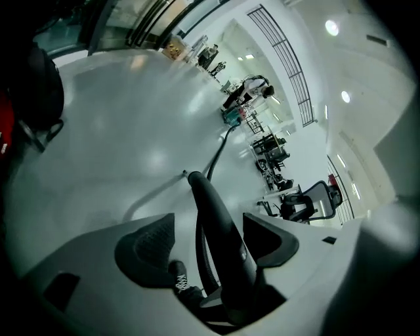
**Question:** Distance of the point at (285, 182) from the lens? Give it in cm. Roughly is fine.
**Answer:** 362 cm.

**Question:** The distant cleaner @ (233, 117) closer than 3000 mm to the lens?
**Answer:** Yes.

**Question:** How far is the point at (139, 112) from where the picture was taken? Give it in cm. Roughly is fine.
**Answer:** 60 cm.

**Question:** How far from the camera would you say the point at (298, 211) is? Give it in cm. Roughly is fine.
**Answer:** 97 cm.

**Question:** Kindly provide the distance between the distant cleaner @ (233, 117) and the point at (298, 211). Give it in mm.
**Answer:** 1902 mm.

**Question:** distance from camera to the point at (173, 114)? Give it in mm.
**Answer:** 869 mm.

